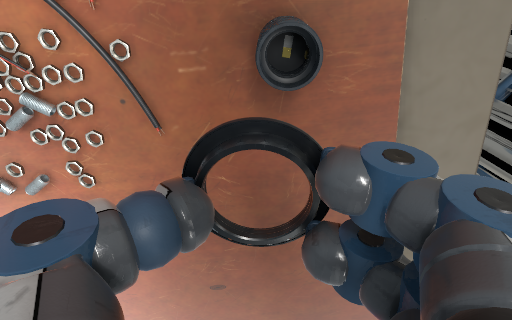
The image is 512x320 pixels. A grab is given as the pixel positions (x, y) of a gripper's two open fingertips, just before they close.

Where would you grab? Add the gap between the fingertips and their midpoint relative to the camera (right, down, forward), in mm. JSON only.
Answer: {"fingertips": [[243, 67], [331, 30]], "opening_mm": 60, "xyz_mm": [20, -72, 195]}

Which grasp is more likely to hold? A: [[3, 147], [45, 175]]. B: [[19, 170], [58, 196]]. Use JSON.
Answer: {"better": "B", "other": "finger_hits_object"}

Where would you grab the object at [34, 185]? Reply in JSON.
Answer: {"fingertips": [[22, 170], [54, 195]]}

